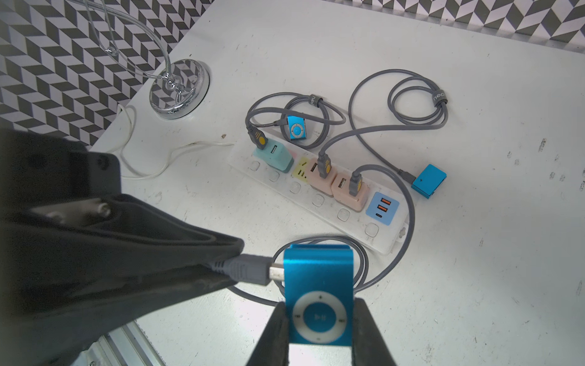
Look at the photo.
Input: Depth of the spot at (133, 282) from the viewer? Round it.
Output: 0.09 meters
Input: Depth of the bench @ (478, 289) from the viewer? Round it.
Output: 0.24 meters
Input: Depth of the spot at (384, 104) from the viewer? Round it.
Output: 0.37 meters
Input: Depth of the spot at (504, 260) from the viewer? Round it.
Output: 0.24 meters
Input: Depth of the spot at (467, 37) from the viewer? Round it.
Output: 0.37 meters
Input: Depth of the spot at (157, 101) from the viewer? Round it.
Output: 0.51 meters
